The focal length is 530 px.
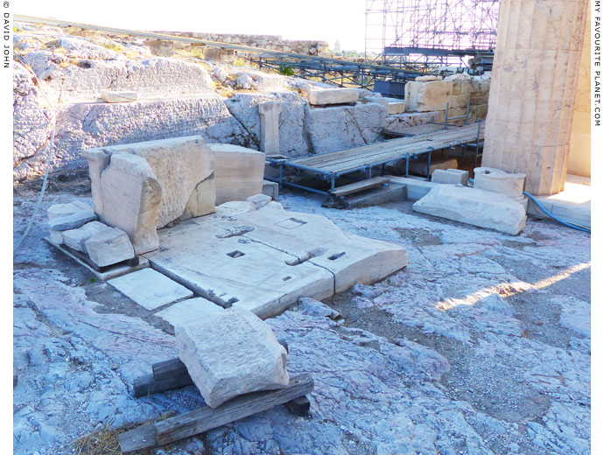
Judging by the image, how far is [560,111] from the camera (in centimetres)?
735

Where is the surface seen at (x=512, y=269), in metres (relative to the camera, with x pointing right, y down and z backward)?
(2.18, 0.43, -5.45)

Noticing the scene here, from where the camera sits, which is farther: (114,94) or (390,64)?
(390,64)

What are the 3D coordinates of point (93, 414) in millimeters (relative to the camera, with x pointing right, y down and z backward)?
(-1025, 917, -2586)

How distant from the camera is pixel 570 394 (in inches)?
130

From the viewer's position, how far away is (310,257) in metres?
4.97

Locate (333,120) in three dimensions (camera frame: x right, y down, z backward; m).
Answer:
(0.57, -1.93, -9.47)

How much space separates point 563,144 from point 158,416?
702 centimetres

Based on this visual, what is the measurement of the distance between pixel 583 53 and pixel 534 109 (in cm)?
195

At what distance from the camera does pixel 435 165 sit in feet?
32.4

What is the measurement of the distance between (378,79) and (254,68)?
16.5 ft

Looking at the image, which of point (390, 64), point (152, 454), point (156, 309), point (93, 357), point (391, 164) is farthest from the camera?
point (390, 64)

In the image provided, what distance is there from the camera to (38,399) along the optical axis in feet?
8.71

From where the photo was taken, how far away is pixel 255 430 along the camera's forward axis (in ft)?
8.52

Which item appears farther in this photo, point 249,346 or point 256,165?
point 256,165

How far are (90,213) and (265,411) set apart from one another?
3.43m

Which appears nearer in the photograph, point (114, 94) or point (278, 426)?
point (278, 426)

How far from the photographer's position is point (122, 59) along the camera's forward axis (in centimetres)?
770

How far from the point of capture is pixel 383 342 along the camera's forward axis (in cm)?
375

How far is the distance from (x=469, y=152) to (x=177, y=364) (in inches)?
362

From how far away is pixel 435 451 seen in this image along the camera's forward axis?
267 cm

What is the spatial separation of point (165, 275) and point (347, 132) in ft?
19.2

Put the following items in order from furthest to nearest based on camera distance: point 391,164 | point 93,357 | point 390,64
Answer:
point 390,64
point 391,164
point 93,357
